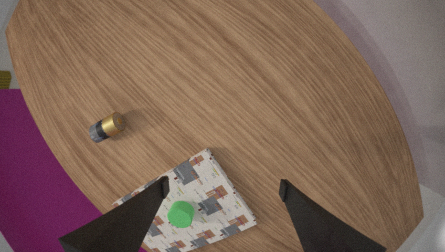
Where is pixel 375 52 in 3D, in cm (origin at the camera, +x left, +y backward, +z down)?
(-37.4, -29.5, -17.9)

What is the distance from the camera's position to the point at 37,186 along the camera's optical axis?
371 mm

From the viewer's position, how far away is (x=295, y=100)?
0.823ft

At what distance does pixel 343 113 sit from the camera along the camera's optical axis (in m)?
0.249

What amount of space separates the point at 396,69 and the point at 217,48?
422 mm

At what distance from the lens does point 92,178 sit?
11.31 inches

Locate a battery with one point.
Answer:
(107, 127)

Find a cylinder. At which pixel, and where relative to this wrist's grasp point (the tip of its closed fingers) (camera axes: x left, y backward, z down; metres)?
(181, 214), offset (0.063, -0.095, 0.081)

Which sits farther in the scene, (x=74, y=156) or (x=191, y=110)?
(x=74, y=156)

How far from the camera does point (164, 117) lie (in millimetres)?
262

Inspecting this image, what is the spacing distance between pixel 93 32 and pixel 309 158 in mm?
453

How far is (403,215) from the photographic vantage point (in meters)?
0.279

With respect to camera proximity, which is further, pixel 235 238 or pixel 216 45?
pixel 235 238

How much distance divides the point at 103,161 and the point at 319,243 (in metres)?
0.346

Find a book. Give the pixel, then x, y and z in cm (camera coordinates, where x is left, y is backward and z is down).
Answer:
[205, 202], at (2.6, -26.1, 11.9)

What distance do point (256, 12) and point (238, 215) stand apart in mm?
322

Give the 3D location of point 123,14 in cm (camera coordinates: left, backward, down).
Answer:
(17.7, -23.8, -19.8)

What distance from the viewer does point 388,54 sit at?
260 mm

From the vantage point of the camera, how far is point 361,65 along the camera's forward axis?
23.5 cm

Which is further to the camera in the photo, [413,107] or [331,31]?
[413,107]
